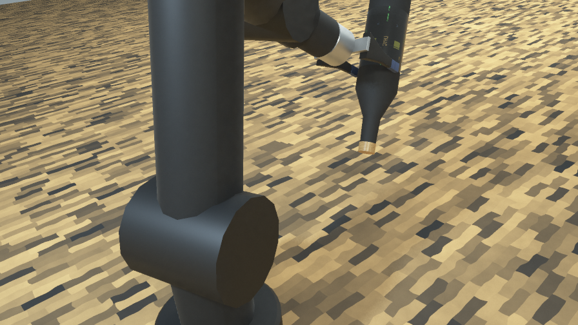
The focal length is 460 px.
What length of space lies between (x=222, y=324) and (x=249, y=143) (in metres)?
0.55

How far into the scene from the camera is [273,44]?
1.75 metres

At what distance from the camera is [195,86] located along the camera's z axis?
0.37 m

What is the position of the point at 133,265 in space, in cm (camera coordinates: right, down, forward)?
(-15.0, 10.0, 44.3)

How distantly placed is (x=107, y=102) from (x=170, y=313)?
932 mm

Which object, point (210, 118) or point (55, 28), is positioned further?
point (55, 28)

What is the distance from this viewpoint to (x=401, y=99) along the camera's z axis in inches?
44.57

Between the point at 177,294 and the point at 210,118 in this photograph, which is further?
the point at 177,294

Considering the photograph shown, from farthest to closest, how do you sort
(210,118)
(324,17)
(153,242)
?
(324,17) → (153,242) → (210,118)

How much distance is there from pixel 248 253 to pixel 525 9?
2.03m

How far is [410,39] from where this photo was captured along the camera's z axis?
65.73 inches

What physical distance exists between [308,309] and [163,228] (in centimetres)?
22.2

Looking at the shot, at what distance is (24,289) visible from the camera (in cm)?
61.2

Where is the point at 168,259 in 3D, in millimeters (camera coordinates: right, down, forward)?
(-106, 86, 407)

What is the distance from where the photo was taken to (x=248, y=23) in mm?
616

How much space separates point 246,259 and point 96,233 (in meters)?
0.40

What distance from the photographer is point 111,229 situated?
2.374 feet

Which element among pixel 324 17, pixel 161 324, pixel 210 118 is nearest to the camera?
pixel 210 118

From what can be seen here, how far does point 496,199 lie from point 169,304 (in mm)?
510

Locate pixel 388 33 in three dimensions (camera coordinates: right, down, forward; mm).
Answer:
(175, -227, 810)

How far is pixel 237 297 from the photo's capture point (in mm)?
418

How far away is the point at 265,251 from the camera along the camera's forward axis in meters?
0.45
